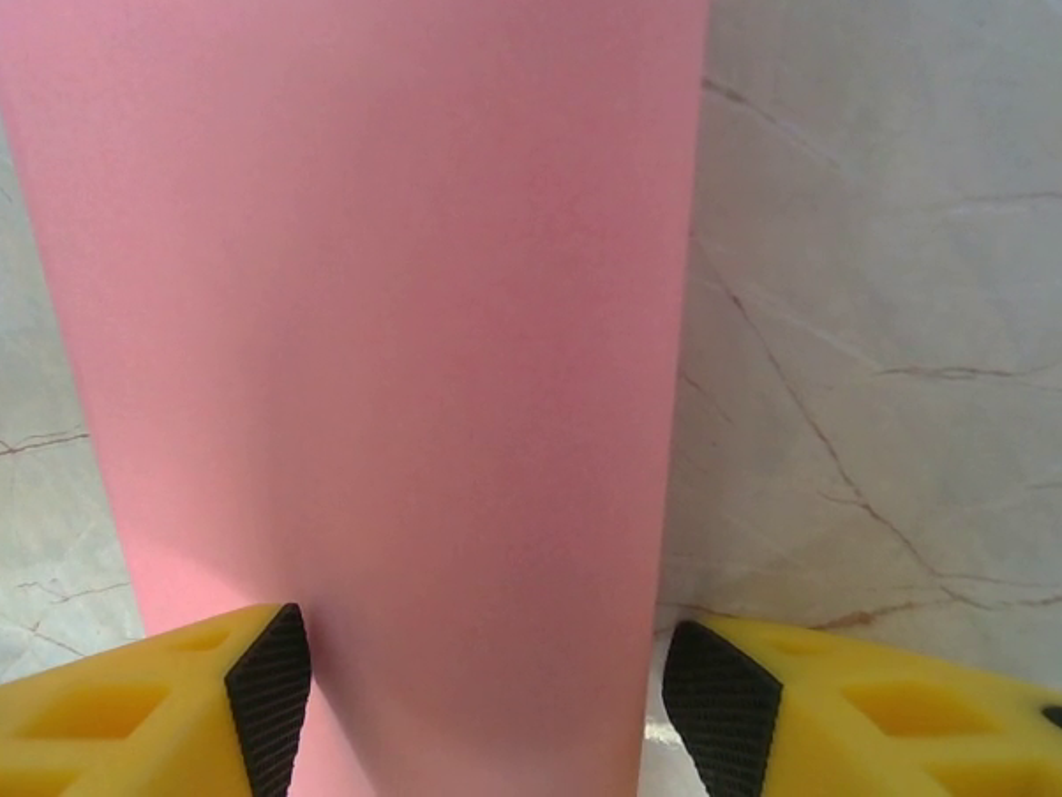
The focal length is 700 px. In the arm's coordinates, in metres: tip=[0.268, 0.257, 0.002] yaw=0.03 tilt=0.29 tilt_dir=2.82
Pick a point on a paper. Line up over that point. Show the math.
Paper: pixel (374, 304)
Going straight down, the gripper lands at: (500, 637)
Offset right in the image ≈ -0.012 m
Offset up in the image ≈ 0.047 m
Image right, in the arm's axes = (cos(yaw), sin(yaw)) = (cos(0.03), sin(0.03)) = (1.000, 0.030)
Image up, in the arm's axes = (-sin(yaw), cos(yaw)) = (-0.030, 1.000)
Move = offset right × image right + offset up × image up = -0.012 × (1.000, 0.030) + 0.047 × (-0.030, 1.000) = (-0.013, 0.047) m
New position = tip + move = (0.268, 0.257) + (-0.013, 0.047) = (0.255, 0.304) m
Distance to move = √((-0.013)² + 0.047²) = 0.049 m
Lined up before moving (within 0.02 m)? 0.049 ≥ 0.02, so no
